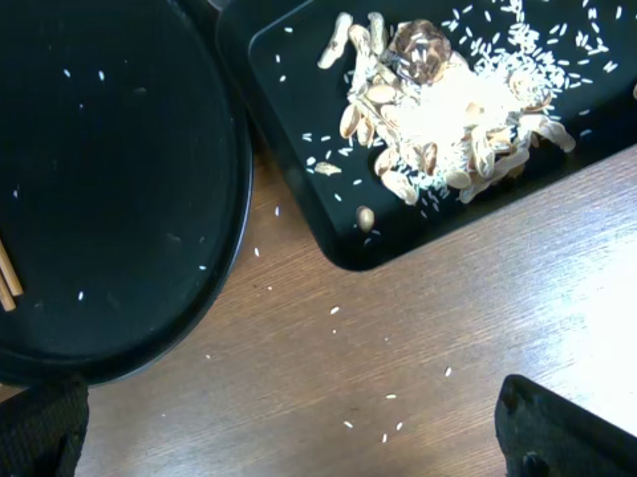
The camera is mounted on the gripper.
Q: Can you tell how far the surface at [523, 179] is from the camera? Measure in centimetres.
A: About 28.7 cm.
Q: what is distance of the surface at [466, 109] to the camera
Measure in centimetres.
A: About 28.3 cm.
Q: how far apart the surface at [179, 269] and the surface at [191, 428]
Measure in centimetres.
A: About 13.4 cm.
